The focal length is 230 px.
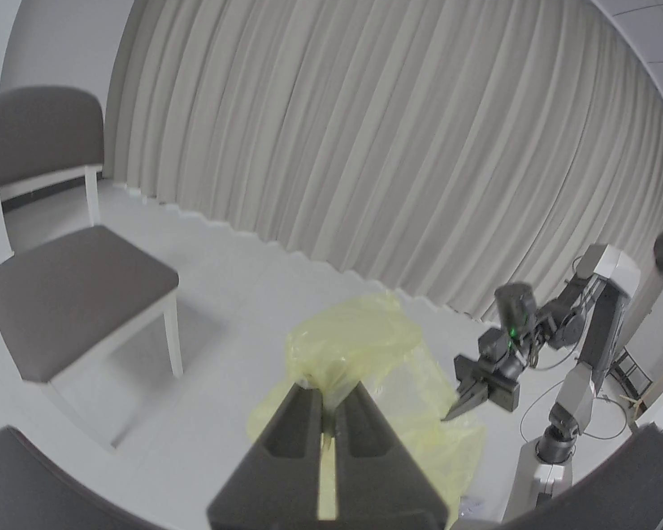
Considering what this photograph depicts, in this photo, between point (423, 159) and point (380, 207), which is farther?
point (380, 207)

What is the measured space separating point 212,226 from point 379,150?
1.236 m

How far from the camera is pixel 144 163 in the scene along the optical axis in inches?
51.08

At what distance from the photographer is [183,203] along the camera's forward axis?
1.449 meters

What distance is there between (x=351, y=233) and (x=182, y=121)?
1.383 meters

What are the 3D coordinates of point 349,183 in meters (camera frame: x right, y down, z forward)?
(0.109, -0.481, 1.307)

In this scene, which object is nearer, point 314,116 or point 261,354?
point 261,354

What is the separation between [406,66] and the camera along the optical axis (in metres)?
0.964

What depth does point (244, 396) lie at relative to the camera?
0.698 m

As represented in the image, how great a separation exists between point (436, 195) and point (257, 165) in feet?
3.620

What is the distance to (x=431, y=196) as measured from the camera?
4.146ft

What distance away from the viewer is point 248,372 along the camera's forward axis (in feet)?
2.555

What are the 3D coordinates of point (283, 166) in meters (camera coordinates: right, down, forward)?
(-0.285, -0.590, 1.289)

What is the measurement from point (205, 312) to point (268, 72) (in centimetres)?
134.2

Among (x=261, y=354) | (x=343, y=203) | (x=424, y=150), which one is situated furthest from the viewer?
(x=343, y=203)

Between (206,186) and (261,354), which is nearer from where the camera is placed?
(261,354)

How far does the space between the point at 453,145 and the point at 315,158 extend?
794mm

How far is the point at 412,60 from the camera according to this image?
3.079 ft

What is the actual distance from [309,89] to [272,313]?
1.220m

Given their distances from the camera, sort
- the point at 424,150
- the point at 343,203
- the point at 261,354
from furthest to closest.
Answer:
the point at 343,203, the point at 424,150, the point at 261,354

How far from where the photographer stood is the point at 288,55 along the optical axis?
996mm

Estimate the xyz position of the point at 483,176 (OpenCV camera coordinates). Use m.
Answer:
(0.871, -0.488, 1.124)

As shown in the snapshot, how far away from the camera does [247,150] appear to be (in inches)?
49.74
